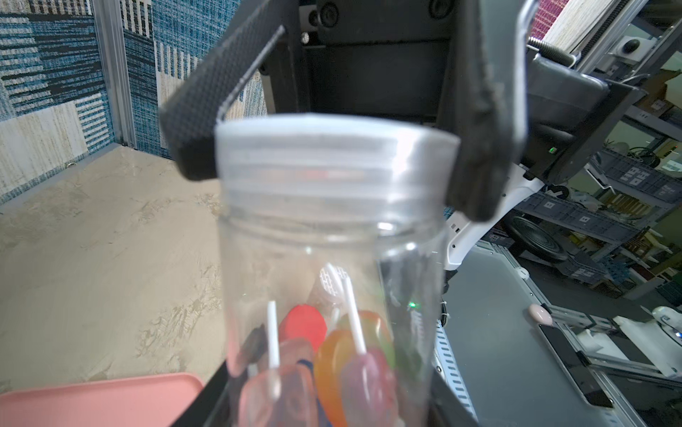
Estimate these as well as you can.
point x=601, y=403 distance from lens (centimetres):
49.5
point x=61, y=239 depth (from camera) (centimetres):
39.4
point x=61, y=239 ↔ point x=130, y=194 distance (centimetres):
13.8
